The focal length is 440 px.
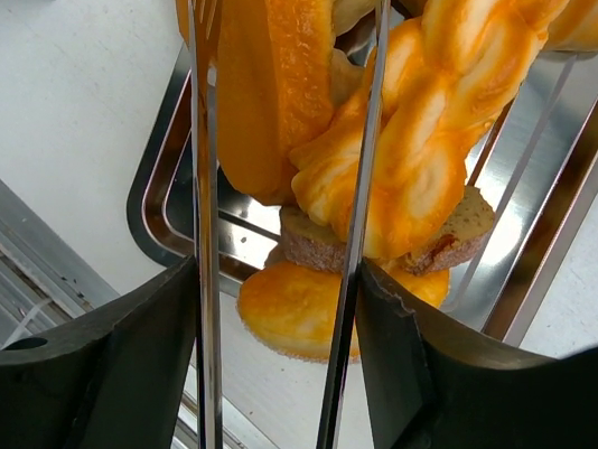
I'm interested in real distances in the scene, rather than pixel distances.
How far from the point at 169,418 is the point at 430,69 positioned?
16.1cm

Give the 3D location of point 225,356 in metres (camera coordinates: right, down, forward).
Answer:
(-0.049, 0.089, 0.296)

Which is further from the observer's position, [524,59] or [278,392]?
[278,392]

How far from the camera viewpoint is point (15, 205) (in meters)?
0.303

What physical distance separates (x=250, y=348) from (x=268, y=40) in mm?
194

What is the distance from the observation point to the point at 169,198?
28.7 cm

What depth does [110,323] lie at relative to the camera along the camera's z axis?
0.286 ft

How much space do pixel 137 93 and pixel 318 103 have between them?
0.453ft

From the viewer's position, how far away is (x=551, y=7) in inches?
6.92

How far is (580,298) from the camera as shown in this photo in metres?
0.272

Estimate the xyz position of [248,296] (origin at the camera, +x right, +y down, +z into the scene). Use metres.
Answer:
(-0.027, 0.038, 0.234)

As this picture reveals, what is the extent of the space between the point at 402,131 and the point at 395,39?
1.65 inches

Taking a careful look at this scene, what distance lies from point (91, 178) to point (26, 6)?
11.8 centimetres

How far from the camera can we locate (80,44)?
27.8 centimetres

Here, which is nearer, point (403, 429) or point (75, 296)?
point (403, 429)

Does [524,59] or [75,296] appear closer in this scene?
[524,59]

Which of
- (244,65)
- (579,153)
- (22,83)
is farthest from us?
(22,83)

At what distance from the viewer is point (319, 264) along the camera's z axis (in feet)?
0.739

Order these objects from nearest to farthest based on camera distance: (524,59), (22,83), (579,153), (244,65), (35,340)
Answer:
(35,340)
(524,59)
(244,65)
(579,153)
(22,83)

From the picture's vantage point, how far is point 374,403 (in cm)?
11.3

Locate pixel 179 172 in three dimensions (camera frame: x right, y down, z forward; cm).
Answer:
(-7.7, -3.3, 28.4)

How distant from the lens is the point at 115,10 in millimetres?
274

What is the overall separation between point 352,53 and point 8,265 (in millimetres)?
277
